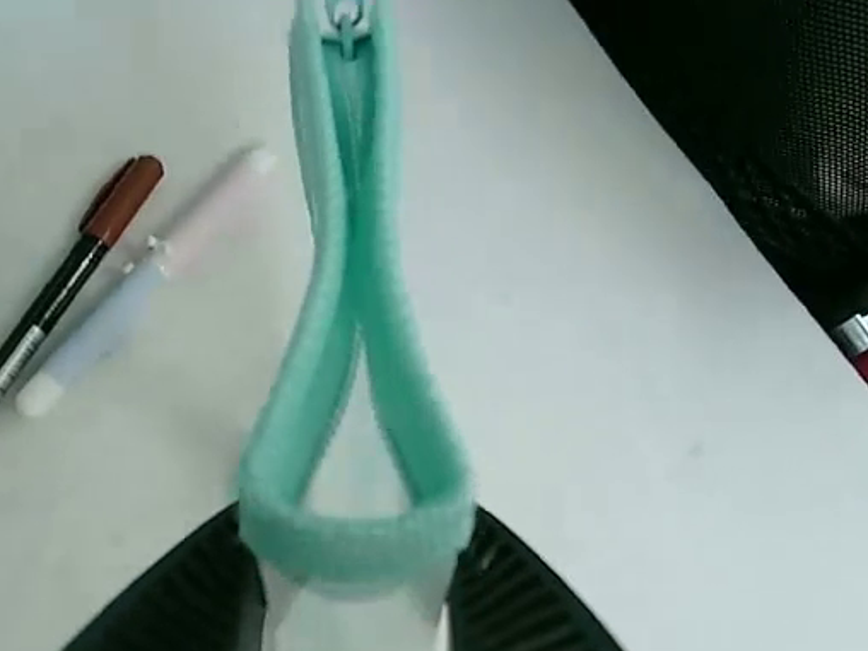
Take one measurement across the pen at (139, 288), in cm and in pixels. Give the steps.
Physical size ≈ 12.7 cm
Endpoints: (27, 416), (263, 147)
Size in the image = √((263 − 27)² + (416 − 147)²) = 358 px
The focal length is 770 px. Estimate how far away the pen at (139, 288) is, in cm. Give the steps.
Depth = focal length × physical size ÷ size in the image = 770 × 12.7 ÷ 358 = 27.3 cm
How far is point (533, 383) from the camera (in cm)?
31.2
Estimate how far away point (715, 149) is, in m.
0.375
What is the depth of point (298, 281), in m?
0.287
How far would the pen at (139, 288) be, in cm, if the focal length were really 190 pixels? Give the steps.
Depth = focal length × physical size ÷ size in the image = 190 × 12.7 ÷ 358 = 6.7 cm
